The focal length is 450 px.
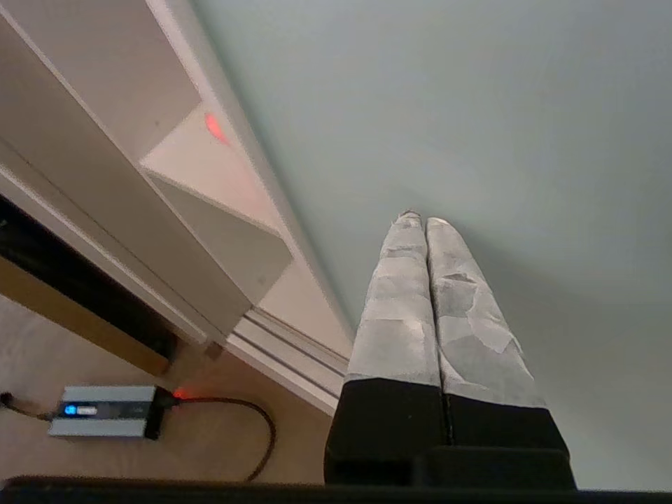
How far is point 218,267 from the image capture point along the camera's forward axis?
3.071 feet

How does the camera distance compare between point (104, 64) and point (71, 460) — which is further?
point (71, 460)

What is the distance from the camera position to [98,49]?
22.85 inches

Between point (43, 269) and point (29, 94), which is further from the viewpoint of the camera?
point (43, 269)

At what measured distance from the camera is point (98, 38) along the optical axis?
575mm

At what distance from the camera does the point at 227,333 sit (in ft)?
3.462

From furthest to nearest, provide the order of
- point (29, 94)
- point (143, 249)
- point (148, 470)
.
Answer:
1. point (148, 470)
2. point (143, 249)
3. point (29, 94)

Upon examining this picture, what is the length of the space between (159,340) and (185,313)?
0.237m

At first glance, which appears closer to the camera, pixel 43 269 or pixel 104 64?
pixel 104 64

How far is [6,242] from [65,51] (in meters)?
0.383

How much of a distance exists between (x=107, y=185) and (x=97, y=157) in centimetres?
4.6

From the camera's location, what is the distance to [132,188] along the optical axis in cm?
71.9

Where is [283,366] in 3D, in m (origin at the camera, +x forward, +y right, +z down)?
(0.990, -0.110, 0.248)

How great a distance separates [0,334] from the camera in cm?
128.7

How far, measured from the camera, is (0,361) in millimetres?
1239

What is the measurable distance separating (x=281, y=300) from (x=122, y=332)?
33.1 centimetres

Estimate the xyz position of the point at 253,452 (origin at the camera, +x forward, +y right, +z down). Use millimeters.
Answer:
(973, -172, 426)

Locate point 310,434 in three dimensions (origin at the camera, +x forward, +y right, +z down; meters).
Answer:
(0.967, -0.052, 0.389)

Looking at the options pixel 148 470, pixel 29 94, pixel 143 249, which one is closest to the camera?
pixel 29 94

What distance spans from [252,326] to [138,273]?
0.318m

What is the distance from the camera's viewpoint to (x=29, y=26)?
52.3 centimetres

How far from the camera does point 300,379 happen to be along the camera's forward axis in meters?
0.964

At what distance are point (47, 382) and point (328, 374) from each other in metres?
0.729
